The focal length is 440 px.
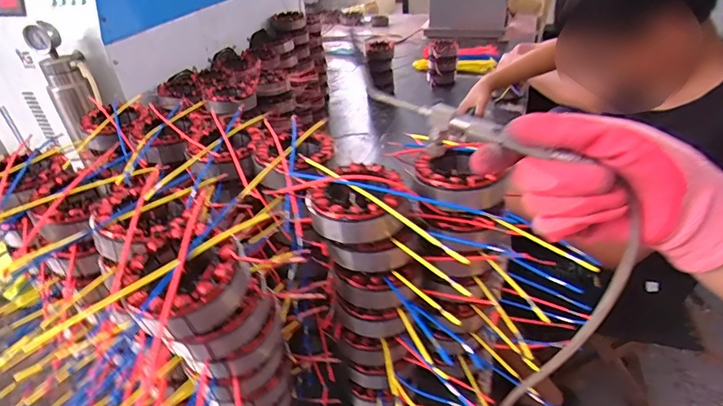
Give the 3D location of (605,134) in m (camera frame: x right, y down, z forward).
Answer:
(0.138, -0.039, 0.250)

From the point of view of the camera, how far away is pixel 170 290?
0.995ft

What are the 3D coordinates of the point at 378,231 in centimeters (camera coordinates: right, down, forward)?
(1.4, 2.5, 38.1)

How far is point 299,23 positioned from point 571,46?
64.3 cm

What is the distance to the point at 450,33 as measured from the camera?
1647 millimetres

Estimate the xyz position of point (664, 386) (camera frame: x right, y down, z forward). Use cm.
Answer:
(71.9, 43.5, 105.3)

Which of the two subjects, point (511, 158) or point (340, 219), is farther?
point (340, 219)

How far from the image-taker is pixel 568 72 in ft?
2.967

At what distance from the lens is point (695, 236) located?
25.9cm

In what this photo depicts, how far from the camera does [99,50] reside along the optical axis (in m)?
0.707

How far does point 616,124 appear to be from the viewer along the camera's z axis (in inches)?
9.89

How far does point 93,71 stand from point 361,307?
2.047ft

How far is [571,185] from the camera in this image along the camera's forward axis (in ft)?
0.820

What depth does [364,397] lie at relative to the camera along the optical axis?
0.476 m

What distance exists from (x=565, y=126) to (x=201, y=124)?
0.425 meters

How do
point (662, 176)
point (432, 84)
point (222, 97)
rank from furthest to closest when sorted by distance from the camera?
point (432, 84), point (222, 97), point (662, 176)

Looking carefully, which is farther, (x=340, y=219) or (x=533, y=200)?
(x=340, y=219)

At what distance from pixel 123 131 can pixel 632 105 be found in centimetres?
84.8

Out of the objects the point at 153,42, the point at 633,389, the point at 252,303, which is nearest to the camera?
the point at 252,303

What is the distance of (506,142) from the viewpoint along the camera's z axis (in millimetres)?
277

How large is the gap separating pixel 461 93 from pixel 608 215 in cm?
111.4

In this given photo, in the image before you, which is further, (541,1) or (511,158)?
(541,1)

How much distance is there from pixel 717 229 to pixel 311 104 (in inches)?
38.54
